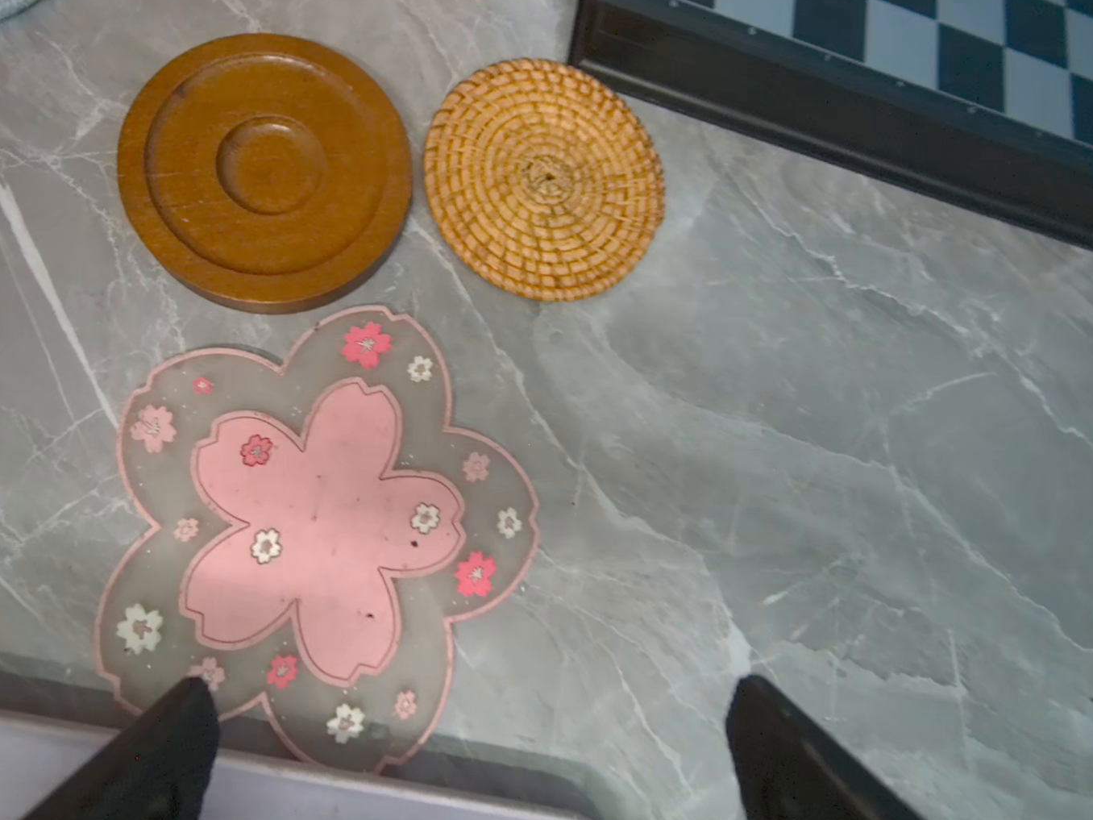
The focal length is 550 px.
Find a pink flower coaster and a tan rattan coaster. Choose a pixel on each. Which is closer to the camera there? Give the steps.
Pink flower coaster: at (341, 518), depth ~ 19.9 cm
Tan rattan coaster: at (546, 193), depth ~ 23.5 cm
Comparison: 19.9 < 23.5
Closer to the camera: pink flower coaster
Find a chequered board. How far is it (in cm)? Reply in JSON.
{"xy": [1034, 21], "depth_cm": 25.8}
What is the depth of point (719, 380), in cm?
23.6
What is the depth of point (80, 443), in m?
0.191
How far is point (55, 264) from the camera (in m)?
0.201
